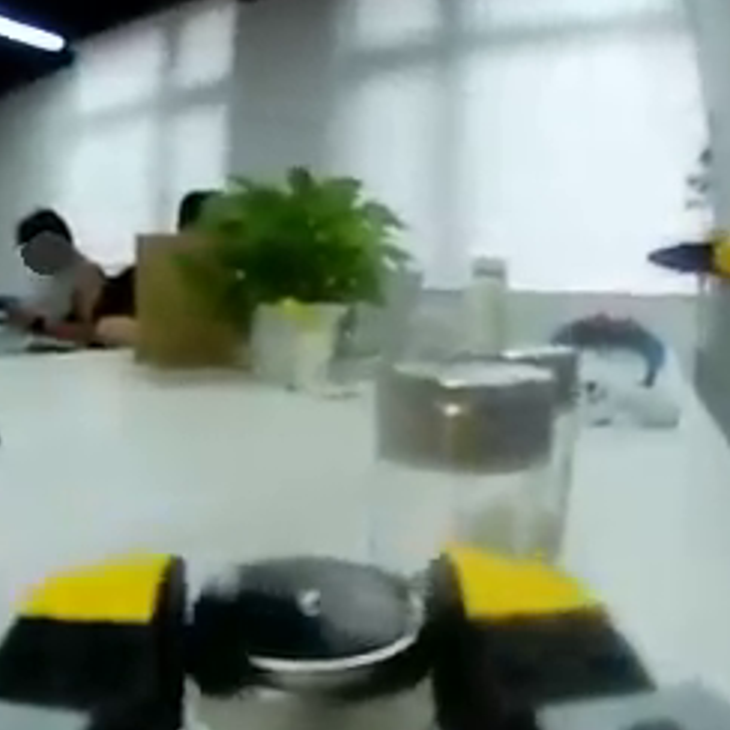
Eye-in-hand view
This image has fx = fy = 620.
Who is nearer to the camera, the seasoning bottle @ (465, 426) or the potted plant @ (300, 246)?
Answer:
the seasoning bottle
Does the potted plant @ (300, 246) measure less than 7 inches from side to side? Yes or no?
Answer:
no
